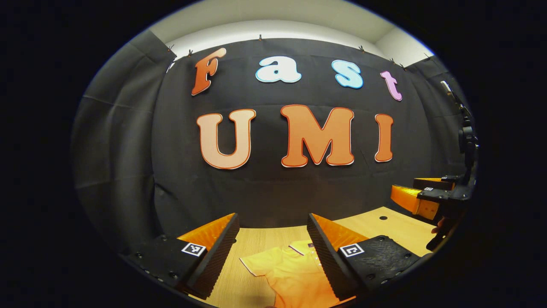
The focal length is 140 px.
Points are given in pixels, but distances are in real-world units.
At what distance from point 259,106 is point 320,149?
35.3cm

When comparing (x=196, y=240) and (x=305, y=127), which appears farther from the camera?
(x=305, y=127)

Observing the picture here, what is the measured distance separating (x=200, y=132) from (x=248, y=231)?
0.60m

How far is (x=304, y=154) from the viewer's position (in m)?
0.59

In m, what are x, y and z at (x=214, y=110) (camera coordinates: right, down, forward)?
(-0.276, -0.241, 0.566)

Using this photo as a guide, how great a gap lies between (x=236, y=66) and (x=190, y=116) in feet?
1.27

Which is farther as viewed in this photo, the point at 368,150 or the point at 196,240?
the point at 368,150

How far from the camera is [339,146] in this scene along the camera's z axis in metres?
0.59

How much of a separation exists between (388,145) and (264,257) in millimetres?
876

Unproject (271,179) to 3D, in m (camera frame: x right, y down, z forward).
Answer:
(-0.008, 0.120, 0.593)

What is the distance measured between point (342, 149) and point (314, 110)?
243 millimetres

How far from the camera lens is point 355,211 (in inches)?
24.11

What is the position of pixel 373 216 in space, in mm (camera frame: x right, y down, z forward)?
(601, 412, 580)

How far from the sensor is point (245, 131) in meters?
0.57

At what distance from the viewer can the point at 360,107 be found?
0.57m

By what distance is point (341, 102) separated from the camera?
58.4 cm

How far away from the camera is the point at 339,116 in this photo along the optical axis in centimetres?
58.3

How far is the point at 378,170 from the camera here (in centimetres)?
59.9

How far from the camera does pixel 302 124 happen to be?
0.58 m

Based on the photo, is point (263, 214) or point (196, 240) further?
point (263, 214)
